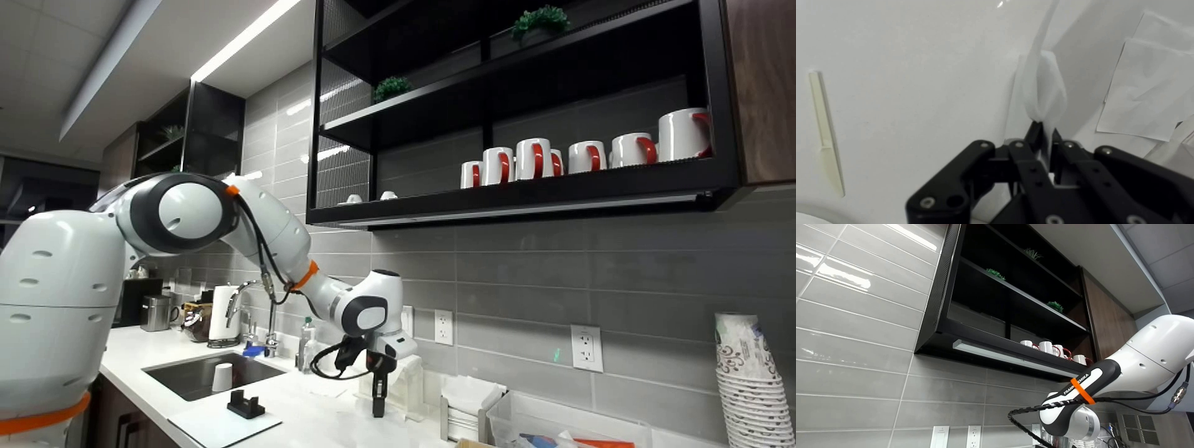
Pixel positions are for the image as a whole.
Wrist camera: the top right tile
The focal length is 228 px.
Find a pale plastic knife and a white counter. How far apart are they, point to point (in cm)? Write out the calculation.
Pale plastic knife: pixel (825, 134), depth ≈ 24.8 cm
White counter: pixel (920, 93), depth ≈ 25.5 cm
Difference across the image ≈ 11.0 cm
Depth difference = 25.5 − 24.8 = 0.7 cm
Distance = √(difference across the image² + depth difference²) = √(11.0² + 0.7²) = 11.0 cm
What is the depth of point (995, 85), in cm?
26.9
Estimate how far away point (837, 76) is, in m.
0.234
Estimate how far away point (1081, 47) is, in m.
0.276
